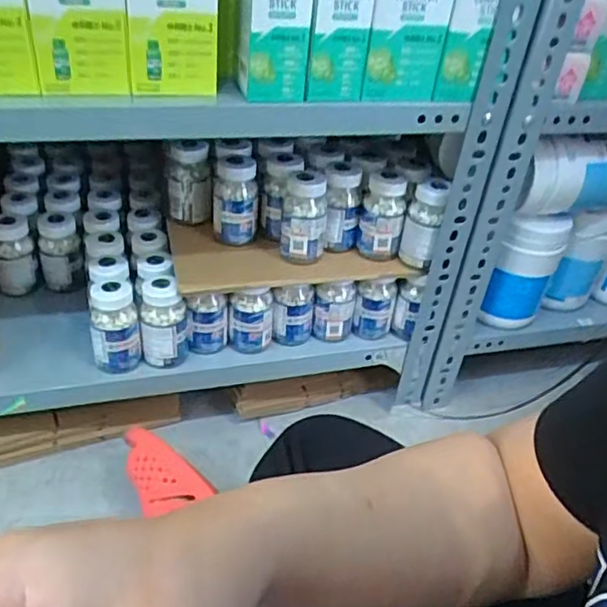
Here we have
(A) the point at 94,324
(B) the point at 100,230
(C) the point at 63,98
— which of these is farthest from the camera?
(B) the point at 100,230

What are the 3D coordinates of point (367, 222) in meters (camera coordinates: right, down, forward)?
(0.072, -0.091, 0.688)

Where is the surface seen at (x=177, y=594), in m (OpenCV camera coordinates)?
(-0.037, 0.086, 0.181)

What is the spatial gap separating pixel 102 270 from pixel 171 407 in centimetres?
20.6

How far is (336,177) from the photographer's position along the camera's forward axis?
669 mm

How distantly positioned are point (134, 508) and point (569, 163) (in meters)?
0.619

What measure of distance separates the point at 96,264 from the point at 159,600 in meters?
0.545

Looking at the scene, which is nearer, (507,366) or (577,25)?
(577,25)

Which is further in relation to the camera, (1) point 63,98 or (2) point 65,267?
(2) point 65,267

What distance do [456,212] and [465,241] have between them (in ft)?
0.133

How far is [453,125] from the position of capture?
1.941 ft

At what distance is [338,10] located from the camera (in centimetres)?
50.3

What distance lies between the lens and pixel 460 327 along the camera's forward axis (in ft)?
2.519

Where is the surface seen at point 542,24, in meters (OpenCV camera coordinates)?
(0.217, -0.254, 0.558)

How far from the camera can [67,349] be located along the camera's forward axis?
26.65 inches

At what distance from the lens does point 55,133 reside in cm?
48.7

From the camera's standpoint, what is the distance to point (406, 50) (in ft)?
1.770

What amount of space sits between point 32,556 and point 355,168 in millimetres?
579

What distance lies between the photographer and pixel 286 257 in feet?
2.267

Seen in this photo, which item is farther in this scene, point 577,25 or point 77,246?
point 77,246

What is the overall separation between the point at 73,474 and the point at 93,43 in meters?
0.465

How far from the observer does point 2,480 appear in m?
0.687

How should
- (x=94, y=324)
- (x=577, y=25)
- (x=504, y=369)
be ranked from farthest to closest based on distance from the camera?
(x=504, y=369) → (x=94, y=324) → (x=577, y=25)
